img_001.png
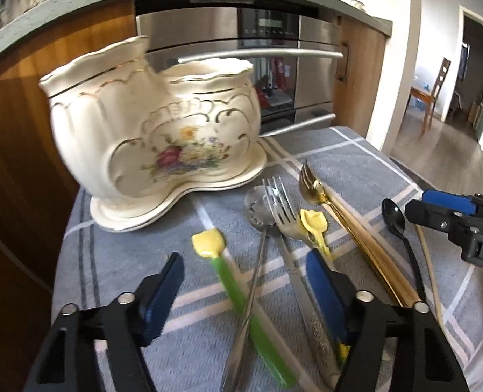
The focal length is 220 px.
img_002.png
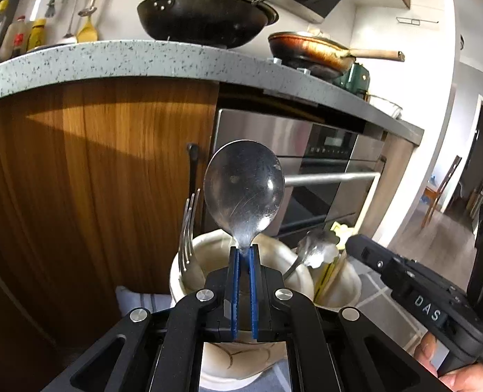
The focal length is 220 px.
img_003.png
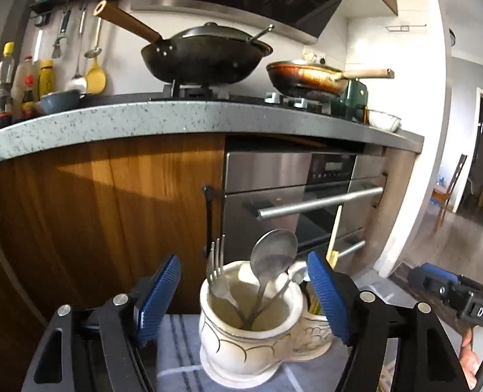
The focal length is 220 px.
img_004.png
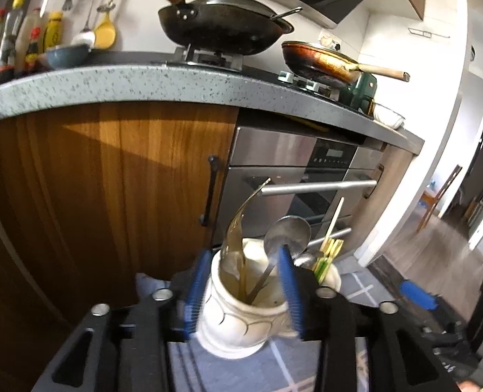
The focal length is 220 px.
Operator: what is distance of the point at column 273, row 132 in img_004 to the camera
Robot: 38.9cm
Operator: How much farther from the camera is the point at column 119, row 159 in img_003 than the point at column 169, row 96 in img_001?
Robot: 14.0cm
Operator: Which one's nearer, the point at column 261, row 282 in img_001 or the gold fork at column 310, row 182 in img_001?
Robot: the point at column 261, row 282 in img_001
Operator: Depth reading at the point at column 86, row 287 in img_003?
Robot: 31.2cm
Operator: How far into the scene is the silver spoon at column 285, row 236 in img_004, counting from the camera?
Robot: 18.8cm
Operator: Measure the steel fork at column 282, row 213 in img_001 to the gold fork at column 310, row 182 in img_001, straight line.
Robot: 5.0cm
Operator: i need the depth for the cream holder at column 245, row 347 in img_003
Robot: 13.7cm
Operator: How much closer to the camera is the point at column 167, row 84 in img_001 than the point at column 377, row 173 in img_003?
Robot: 51.2cm
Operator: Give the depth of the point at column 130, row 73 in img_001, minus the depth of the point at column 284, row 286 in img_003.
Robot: -6.5cm
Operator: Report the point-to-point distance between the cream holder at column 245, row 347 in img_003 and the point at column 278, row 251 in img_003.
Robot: 8.4cm
